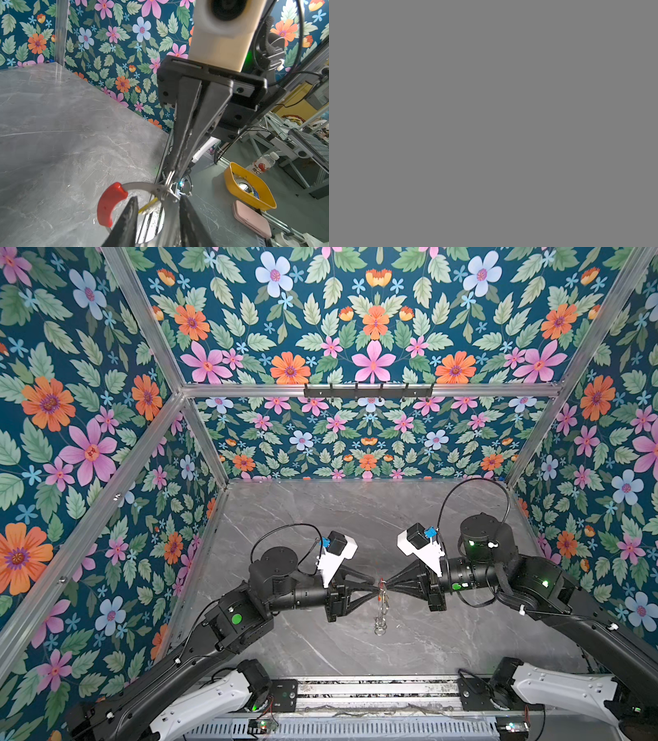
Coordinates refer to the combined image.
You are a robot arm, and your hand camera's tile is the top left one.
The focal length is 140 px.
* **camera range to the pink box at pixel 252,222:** 22.0in
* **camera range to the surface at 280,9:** 19.2in
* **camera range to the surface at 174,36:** 23.4in
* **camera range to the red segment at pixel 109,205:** 5.0in
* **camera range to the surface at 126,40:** 25.3in
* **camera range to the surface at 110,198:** 5.0in
